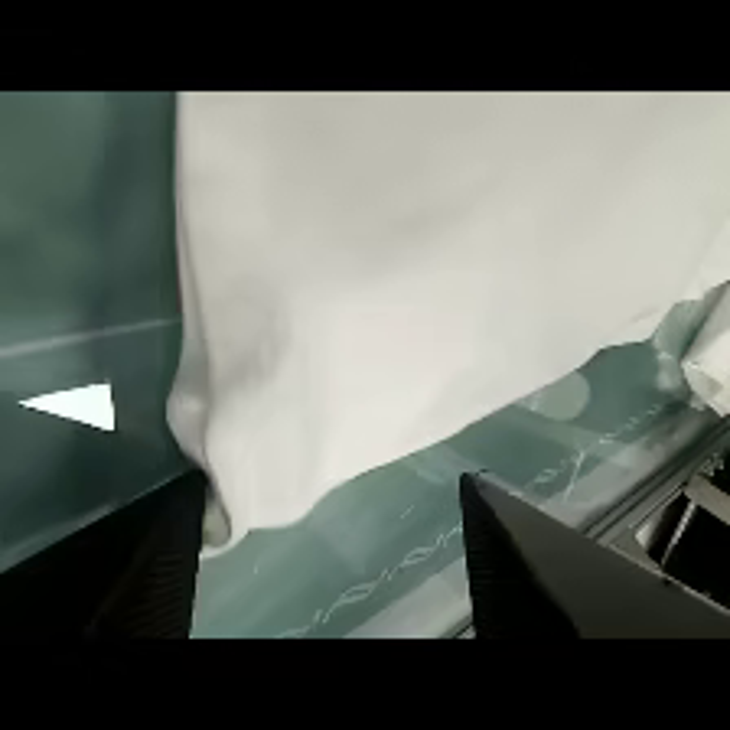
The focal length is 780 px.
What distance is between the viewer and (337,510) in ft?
0.703

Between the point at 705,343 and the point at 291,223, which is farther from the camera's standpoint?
the point at 705,343

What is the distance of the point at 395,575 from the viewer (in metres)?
0.263

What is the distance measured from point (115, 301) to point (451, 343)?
106mm

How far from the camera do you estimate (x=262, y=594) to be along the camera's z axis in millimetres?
207

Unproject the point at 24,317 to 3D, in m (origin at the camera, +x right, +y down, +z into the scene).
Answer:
(-0.048, -0.009, 0.118)

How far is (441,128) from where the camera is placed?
0.168m

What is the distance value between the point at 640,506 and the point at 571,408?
7.71 inches

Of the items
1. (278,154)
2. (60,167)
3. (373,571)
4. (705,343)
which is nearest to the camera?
(60,167)

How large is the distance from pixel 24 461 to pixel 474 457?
0.165 m

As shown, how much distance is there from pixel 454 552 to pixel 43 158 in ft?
0.720

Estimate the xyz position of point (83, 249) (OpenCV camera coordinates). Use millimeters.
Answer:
(-39, -20, 121)

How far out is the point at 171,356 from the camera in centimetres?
14.4

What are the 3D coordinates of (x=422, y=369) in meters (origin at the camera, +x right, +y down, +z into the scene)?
(0.022, -0.002, 0.207)

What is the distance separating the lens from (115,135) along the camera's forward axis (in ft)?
0.382

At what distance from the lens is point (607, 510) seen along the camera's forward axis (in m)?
0.435

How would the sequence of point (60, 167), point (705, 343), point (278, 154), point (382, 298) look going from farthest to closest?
point (705, 343) → point (382, 298) → point (278, 154) → point (60, 167)

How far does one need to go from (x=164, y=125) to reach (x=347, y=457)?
103 millimetres

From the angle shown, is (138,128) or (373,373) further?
(373,373)

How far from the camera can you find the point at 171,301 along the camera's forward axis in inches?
5.41

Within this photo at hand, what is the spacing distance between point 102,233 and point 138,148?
1.4 centimetres

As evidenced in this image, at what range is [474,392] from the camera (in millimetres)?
234

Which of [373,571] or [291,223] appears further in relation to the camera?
[373,571]
